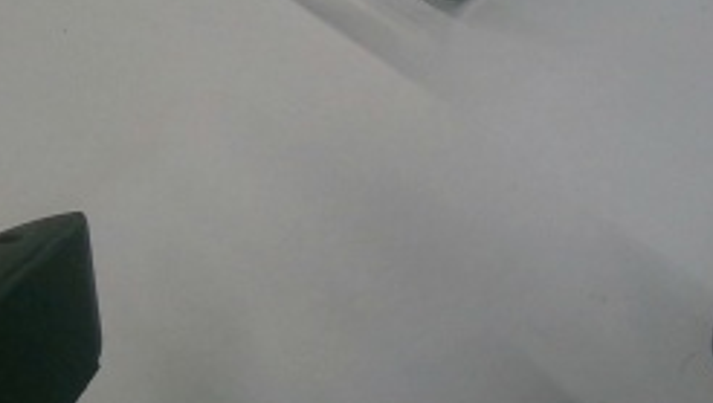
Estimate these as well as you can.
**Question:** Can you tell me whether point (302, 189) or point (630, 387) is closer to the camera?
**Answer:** point (630, 387)

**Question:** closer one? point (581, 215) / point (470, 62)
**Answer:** point (581, 215)

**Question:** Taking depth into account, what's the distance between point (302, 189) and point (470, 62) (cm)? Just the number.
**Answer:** 6.0

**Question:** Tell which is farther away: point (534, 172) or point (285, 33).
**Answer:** point (285, 33)

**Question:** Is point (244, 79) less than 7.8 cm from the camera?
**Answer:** no

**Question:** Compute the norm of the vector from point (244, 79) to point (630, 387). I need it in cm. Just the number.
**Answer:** 11.7

